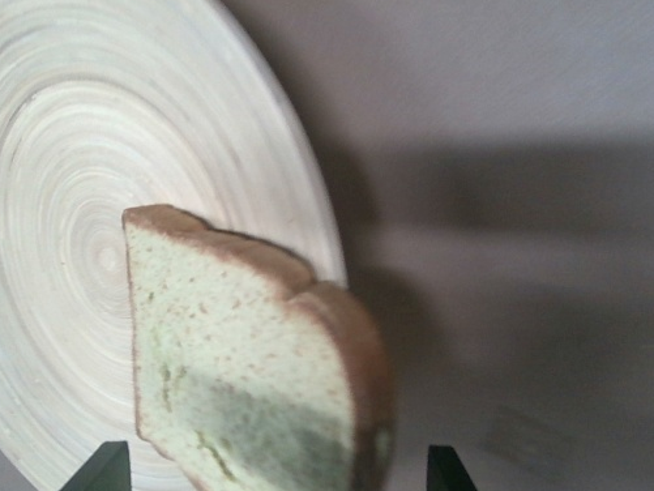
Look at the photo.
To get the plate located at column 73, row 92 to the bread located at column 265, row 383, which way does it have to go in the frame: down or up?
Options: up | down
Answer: down
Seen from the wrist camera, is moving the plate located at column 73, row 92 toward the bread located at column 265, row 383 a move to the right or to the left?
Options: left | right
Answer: right
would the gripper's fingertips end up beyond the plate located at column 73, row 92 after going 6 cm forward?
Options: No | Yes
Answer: No
